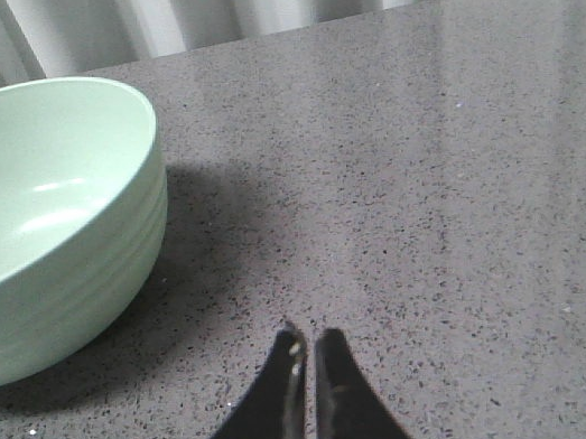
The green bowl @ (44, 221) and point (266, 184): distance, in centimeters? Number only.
14.7
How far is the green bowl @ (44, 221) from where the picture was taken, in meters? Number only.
0.365
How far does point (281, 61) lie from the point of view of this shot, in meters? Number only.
0.530
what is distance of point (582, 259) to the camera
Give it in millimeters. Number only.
276
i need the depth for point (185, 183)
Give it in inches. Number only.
15.8
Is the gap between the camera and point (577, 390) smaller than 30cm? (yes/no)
yes
